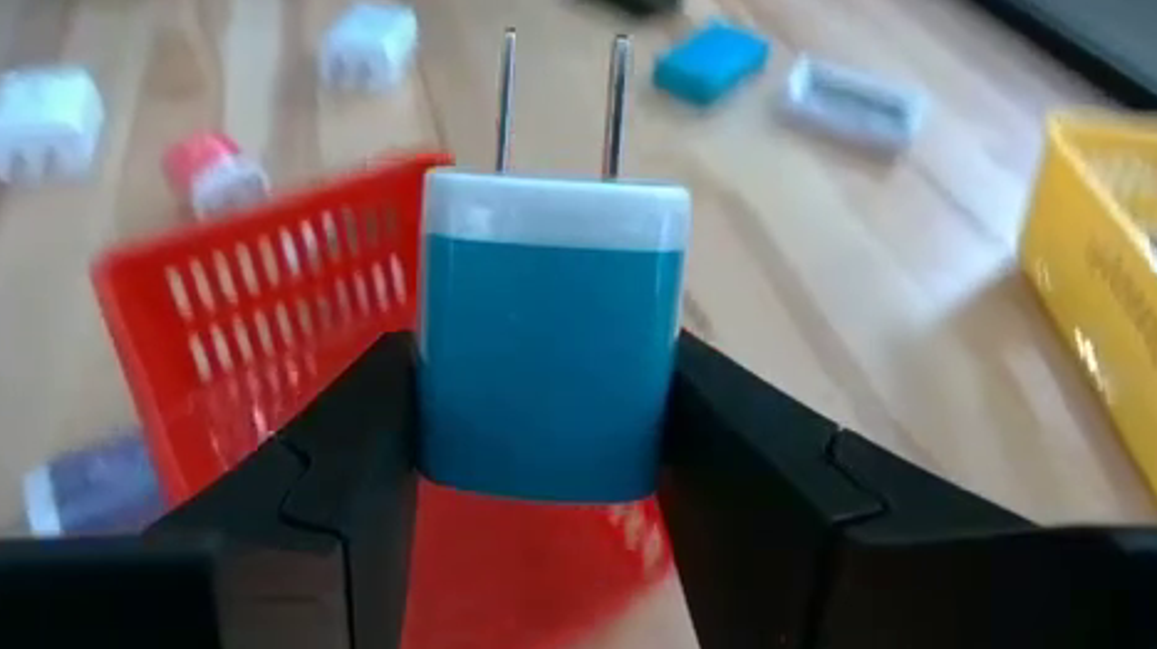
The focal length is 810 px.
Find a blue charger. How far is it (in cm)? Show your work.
Pixel: (556, 253)
Opposite edges: (422, 263), (681, 273)
Size in the image = sqrt((681 - 422)^2 + (273 - 263)^2) = 259 px
Real size: about 2.9 cm
Distance from the camera = focal length * real size / size in the image = 810 * 2.9 / 259 = 9.1 cm
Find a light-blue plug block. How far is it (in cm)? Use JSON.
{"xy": [719, 55], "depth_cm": 41.1}
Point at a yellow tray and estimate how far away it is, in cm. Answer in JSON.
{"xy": [1145, 179], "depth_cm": 30.5}
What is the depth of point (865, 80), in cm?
42.8
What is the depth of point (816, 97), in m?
0.39
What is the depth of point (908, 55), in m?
0.45
